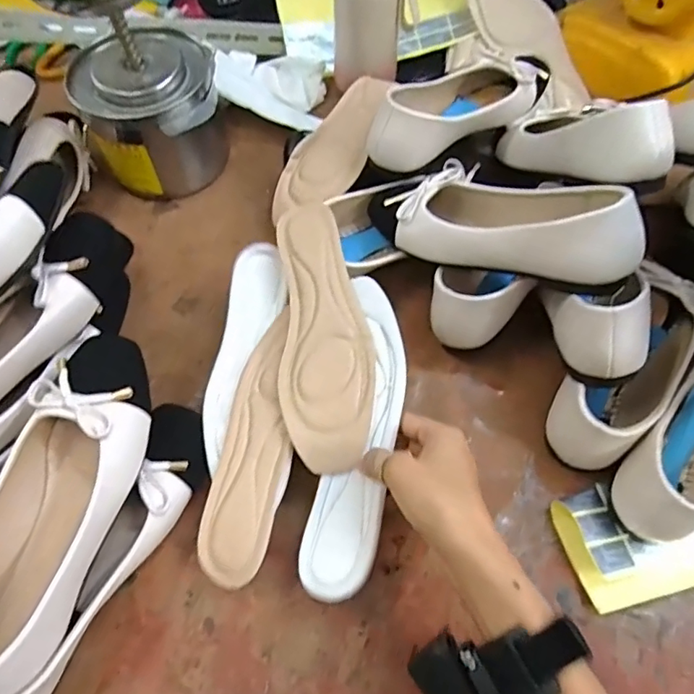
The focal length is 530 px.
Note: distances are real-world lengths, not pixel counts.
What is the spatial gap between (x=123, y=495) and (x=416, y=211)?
32.4 cm

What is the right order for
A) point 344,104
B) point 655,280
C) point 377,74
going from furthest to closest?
1. point 377,74
2. point 344,104
3. point 655,280

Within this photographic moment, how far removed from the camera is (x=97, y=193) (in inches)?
23.51

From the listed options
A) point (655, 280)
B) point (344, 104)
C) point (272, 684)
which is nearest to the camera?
point (272, 684)

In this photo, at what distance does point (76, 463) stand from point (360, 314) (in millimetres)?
243

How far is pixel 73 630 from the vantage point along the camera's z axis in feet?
1.11

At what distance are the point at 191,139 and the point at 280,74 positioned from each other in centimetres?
16.9

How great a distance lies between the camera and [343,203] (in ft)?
1.69

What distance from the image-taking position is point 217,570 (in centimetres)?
36.9

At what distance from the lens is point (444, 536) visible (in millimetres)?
302

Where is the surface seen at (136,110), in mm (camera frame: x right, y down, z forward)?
(-202, -226, 507)

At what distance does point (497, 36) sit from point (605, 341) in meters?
0.47

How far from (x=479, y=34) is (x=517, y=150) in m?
0.23

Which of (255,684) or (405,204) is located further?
(405,204)

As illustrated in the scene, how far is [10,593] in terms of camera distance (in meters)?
0.36

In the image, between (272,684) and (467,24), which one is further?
(467,24)

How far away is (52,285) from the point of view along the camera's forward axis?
376 millimetres

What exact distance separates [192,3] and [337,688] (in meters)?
0.84

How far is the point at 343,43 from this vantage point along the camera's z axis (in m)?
0.60

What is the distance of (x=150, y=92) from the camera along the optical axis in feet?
1.66

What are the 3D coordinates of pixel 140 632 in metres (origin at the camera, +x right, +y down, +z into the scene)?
(-0.147, 0.204, 0.379)

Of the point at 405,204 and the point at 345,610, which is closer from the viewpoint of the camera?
the point at 345,610

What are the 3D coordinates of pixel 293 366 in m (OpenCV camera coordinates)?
(-0.042, 0.016, 0.418)
